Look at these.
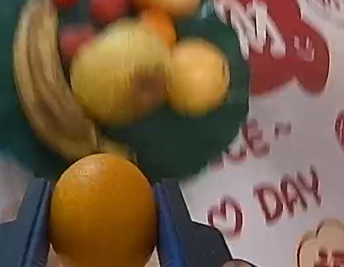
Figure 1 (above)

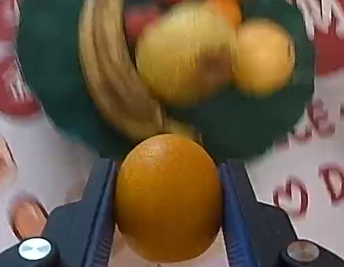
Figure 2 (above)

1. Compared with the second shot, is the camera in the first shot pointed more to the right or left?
right
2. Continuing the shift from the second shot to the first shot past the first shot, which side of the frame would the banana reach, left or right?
left
